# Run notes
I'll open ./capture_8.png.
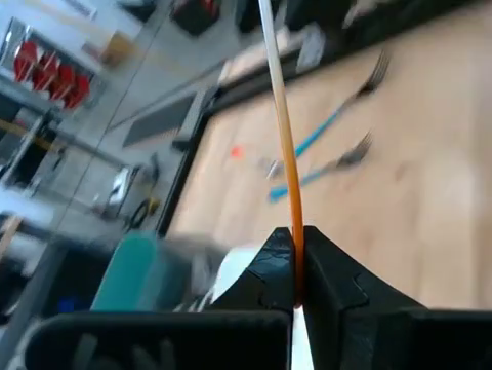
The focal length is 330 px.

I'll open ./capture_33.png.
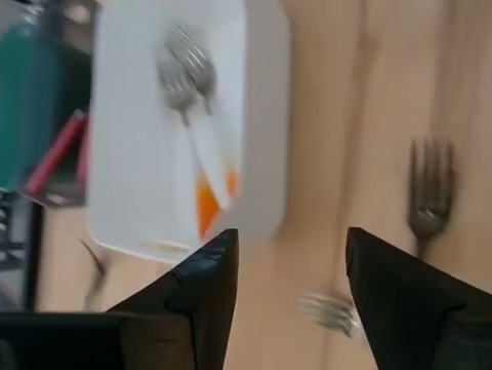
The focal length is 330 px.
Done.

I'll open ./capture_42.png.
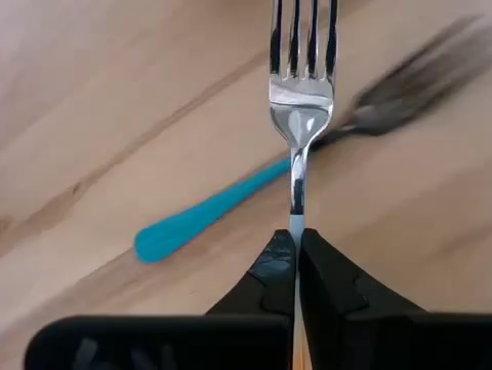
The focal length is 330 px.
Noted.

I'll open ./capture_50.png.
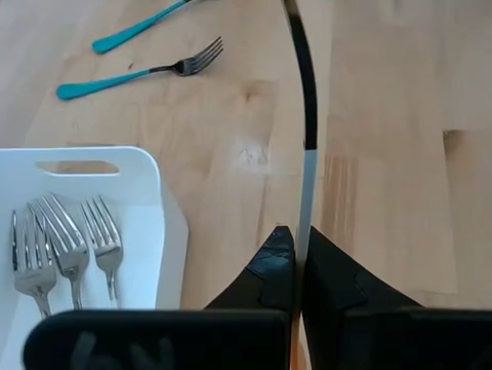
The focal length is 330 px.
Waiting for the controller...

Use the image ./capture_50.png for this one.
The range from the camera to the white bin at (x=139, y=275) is 24.8cm.
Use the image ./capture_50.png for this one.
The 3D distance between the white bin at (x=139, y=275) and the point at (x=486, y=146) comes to 28.7cm.
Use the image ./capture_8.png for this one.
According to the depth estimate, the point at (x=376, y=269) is 33.1cm from the camera.
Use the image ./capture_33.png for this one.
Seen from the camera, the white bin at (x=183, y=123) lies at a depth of 30.8cm.
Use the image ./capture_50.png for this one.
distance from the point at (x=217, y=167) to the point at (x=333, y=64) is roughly 14.5cm
